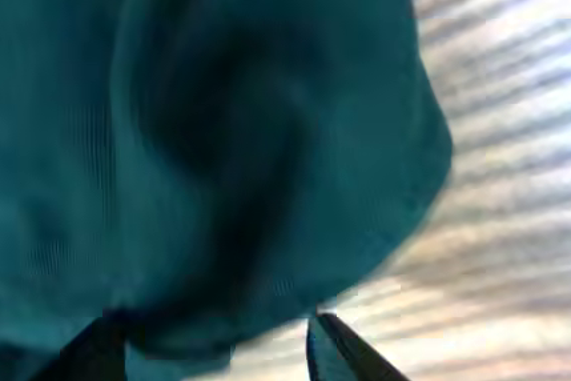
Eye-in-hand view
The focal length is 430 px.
The straight-line distance between the gripper tips and the dark green knit garment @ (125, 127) is 51 millimeters.
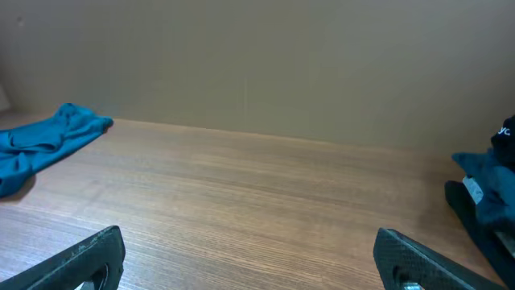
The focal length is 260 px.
The straight-line distance between the gripper tips and the black garment @ (503, 139) is 449 millimeters.
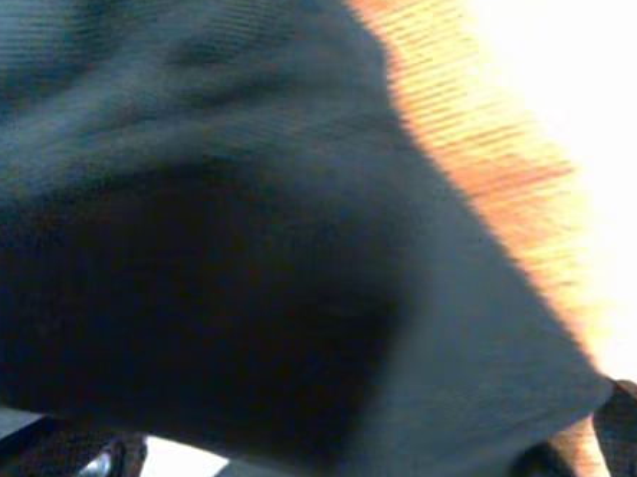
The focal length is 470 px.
The straight-line distance between the gripper tips and the black cloth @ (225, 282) is 55 millimeters.
